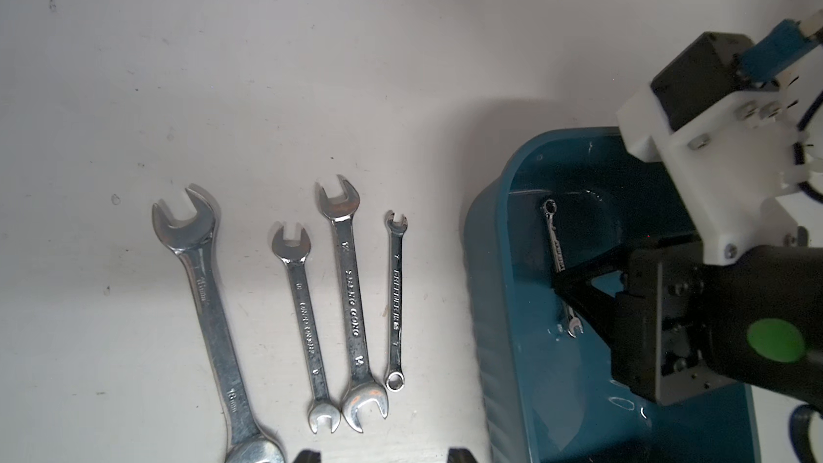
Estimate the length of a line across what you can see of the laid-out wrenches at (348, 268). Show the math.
Real size ≈ 14.3 cm
Edges: (338, 175), (364, 405)
Size in the image = √((364 - 338)² + (405 - 175)²) = 231 px
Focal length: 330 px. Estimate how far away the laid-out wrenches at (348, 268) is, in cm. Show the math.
Depth = focal length × real size / size in the image = 330 × 14.3 / 231 = 20.4 cm
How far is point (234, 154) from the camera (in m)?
0.205
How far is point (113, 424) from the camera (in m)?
0.179
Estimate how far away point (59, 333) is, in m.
0.177
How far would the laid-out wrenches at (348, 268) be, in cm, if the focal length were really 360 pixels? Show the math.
Depth = focal length × real size / size in the image = 360 × 14.3 / 231 = 22.3 cm
